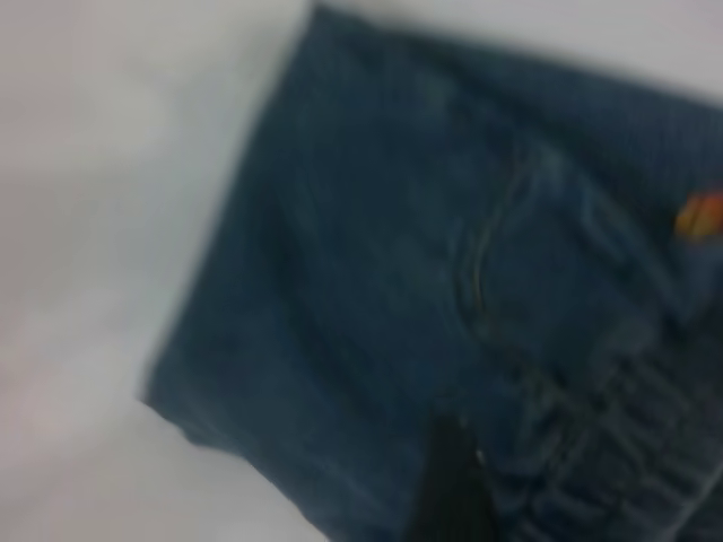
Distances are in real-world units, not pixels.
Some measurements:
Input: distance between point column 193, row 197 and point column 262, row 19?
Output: The direct distance between point column 193, row 197 and point column 262, row 19 works out to 9.8 cm.
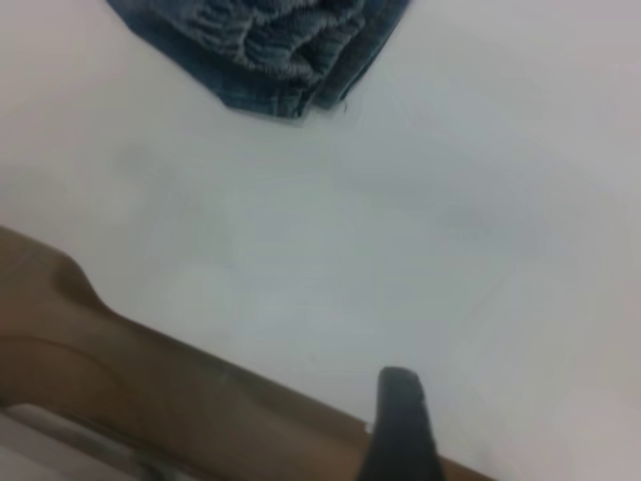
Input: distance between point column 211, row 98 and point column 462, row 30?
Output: The direct distance between point column 211, row 98 and point column 462, row 30 works out to 21.0 cm.
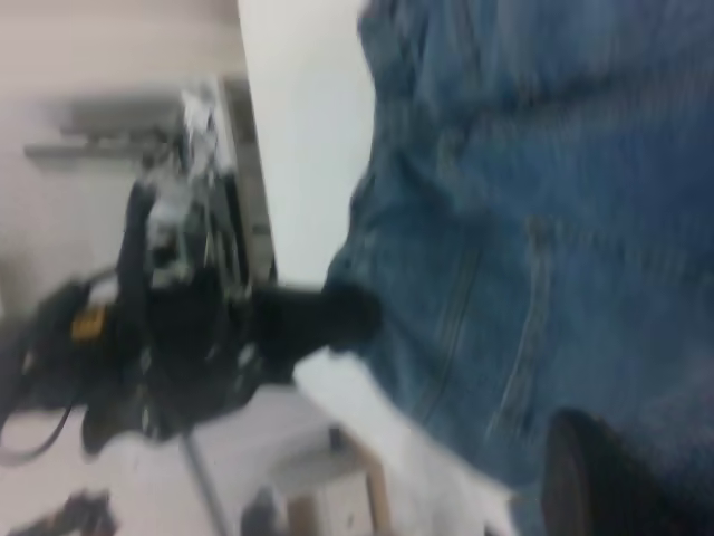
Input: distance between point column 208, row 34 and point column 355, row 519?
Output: The direct distance between point column 208, row 34 and point column 355, row 519 works out to 217.5 cm.
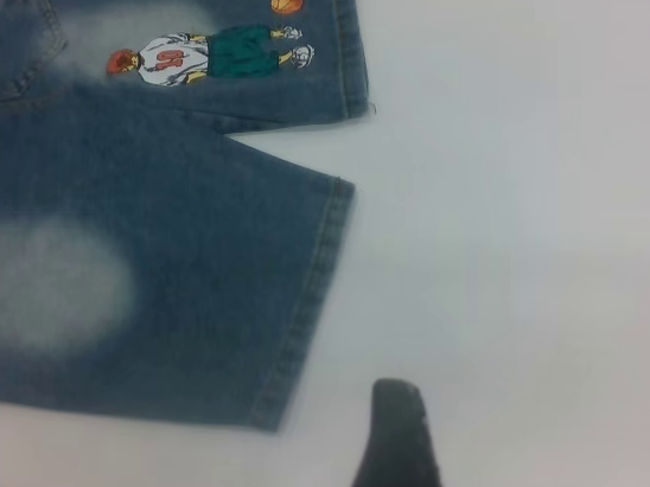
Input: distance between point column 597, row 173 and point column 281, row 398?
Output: The direct distance between point column 597, row 173 and point column 281, row 398 works out to 26.7 cm.
